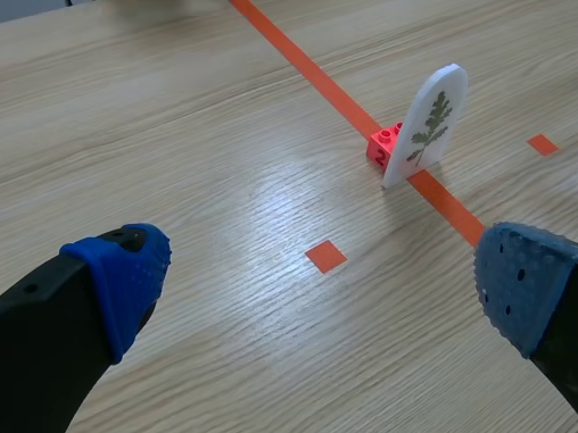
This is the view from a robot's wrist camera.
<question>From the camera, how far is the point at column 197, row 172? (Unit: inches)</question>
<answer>12.5in or so.</answer>
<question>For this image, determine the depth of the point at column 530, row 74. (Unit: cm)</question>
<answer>It's about 40.3cm away.</answer>
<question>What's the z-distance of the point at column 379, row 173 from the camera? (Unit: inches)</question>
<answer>Estimated at 12.8in.</answer>
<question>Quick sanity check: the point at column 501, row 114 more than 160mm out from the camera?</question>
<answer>Yes</answer>
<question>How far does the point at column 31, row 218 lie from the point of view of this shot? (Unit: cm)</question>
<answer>Its depth is about 28.9cm.</answer>
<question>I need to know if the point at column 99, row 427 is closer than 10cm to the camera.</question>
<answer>No</answer>
